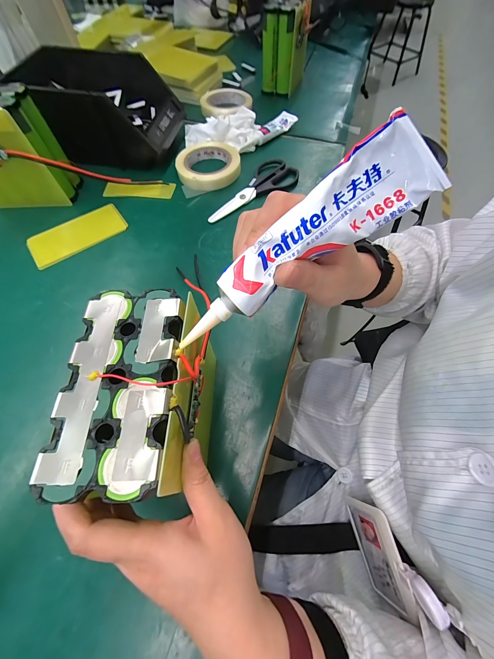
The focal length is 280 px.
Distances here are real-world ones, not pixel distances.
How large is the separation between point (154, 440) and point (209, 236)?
340mm

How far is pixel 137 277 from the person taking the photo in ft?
1.322

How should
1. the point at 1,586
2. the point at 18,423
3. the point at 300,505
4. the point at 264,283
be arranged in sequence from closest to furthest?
the point at 264,283, the point at 1,586, the point at 18,423, the point at 300,505

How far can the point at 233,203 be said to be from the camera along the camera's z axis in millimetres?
459

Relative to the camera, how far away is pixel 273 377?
0.325 metres

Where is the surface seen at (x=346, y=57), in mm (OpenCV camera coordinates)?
(289, -783, 770)

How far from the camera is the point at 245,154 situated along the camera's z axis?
1.740 feet

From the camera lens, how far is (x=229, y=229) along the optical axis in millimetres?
437

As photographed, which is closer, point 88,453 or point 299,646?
point 88,453

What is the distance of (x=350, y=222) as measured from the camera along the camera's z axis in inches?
6.18

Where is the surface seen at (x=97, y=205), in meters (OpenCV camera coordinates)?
(-0.254, -0.212, 0.478)

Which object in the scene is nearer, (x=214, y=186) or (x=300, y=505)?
(x=300, y=505)

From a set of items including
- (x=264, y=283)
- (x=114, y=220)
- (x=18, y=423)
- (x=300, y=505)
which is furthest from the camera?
(x=114, y=220)

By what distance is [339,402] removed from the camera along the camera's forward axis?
0.398 meters

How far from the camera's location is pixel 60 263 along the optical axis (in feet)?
1.376

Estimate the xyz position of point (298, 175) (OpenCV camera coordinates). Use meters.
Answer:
(0.093, -0.275, 0.486)

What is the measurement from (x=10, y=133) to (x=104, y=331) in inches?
14.94

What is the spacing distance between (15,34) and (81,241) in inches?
14.83

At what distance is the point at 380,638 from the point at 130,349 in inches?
11.10

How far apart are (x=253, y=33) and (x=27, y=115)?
0.763m

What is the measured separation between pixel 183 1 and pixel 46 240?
92.4 cm

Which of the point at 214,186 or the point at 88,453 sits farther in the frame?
the point at 214,186

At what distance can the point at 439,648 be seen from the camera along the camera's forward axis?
0.211m
